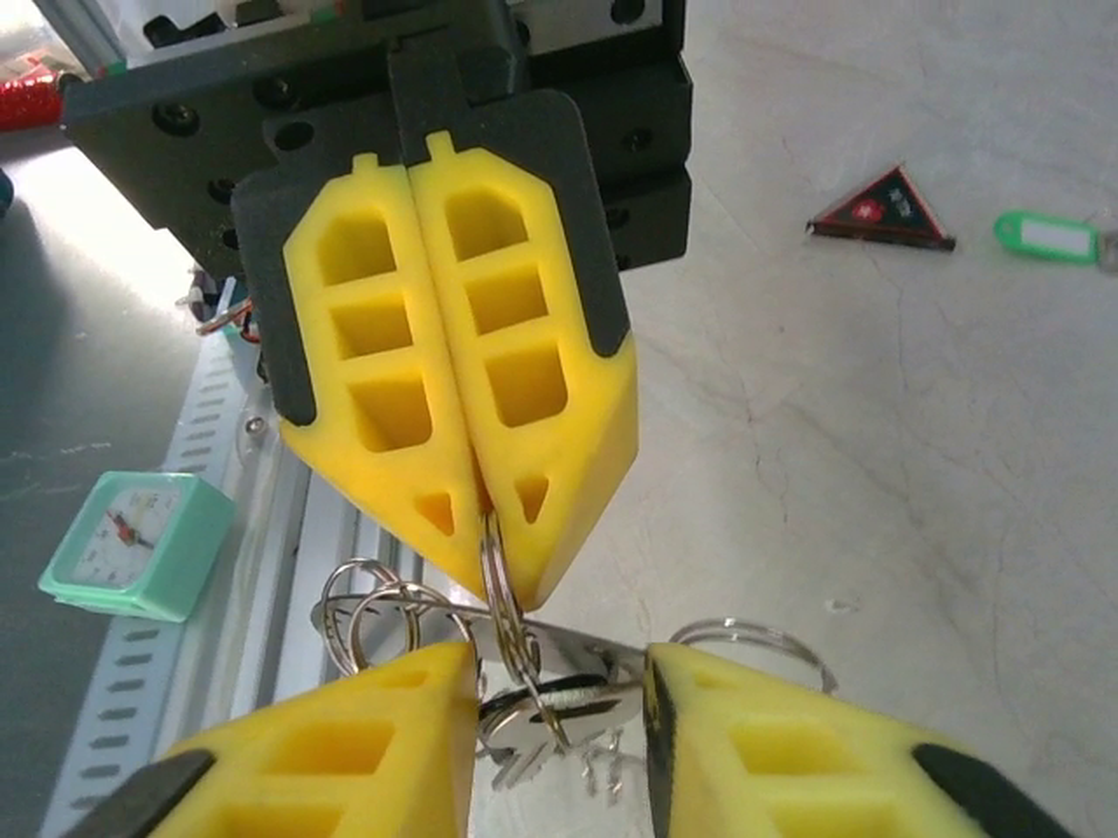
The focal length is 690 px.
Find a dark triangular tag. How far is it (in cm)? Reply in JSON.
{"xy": [886, 210], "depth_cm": 34.8}
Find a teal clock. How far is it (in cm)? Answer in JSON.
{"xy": [137, 550], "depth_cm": 29.9}
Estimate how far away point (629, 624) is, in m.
0.264
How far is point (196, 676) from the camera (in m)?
0.289
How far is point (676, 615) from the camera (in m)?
0.262
